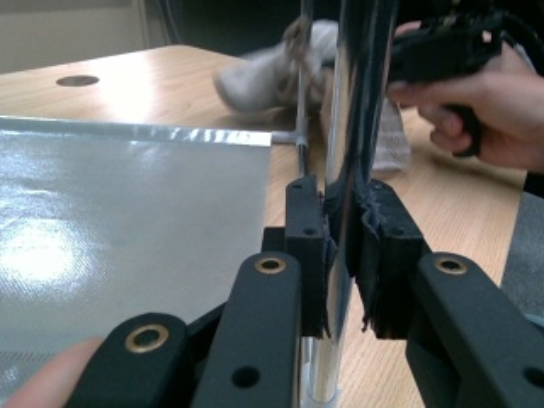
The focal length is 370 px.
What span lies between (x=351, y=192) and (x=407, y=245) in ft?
0.063

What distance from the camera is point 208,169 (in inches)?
12.29

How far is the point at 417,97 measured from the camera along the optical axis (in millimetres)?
269

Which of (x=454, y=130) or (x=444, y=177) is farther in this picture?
(x=444, y=177)

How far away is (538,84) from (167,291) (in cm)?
28.1

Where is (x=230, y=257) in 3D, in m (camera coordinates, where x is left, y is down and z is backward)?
(0.025, 0.032, -0.225)

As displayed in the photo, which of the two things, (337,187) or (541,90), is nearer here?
(337,187)

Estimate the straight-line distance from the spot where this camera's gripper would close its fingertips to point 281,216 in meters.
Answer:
0.154

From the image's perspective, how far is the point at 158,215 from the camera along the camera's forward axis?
0.258 meters

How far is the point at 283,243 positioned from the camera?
90 mm

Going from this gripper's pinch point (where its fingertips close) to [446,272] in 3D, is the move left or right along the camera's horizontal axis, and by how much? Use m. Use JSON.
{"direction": "right", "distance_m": 0.021}

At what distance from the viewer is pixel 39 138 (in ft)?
1.140

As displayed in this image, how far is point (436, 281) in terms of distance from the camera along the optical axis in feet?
0.222

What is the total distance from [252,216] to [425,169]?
173 millimetres

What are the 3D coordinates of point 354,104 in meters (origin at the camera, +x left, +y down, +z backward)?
(-0.018, -0.021, -0.079)

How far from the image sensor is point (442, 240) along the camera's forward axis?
24.3cm

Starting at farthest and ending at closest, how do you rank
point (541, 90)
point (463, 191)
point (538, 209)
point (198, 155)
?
1. point (538, 209)
2. point (198, 155)
3. point (463, 191)
4. point (541, 90)

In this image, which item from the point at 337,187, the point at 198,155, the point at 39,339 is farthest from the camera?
the point at 198,155

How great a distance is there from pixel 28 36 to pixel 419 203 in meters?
1.700

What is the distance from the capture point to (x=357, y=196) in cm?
8.9

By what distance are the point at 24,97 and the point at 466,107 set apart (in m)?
0.457

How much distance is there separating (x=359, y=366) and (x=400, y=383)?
0.019 m

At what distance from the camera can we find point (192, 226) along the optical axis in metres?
0.248

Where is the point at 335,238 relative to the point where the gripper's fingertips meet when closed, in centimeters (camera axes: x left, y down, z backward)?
(-0.4, 1.3, 1.5)

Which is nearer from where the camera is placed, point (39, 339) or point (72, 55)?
point (39, 339)

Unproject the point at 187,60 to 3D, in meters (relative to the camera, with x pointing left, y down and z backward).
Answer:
(0.132, -0.227, -0.594)

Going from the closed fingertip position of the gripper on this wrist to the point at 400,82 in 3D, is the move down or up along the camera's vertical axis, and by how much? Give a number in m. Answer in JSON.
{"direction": "up", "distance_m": 0.086}
